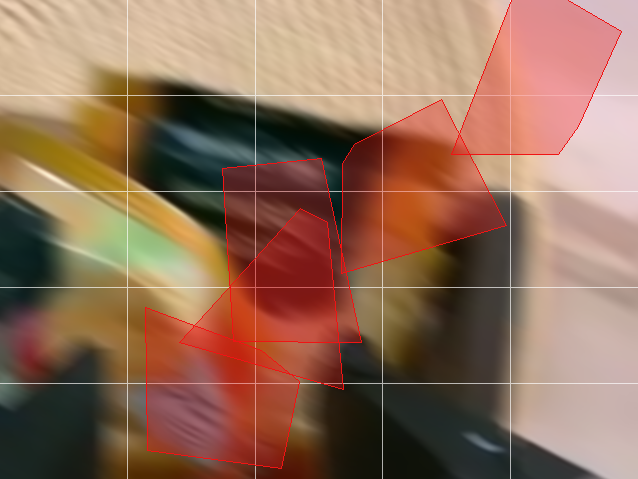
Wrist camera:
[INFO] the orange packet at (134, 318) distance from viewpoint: 0.11 meters
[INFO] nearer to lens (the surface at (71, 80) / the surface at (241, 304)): the surface at (241, 304)
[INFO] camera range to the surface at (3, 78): 0.21 meters
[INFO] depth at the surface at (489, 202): 0.13 meters
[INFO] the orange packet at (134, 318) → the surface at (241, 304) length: 0.02 meters
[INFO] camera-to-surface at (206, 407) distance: 0.12 meters
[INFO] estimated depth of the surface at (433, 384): 0.13 meters
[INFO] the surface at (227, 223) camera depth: 0.13 meters
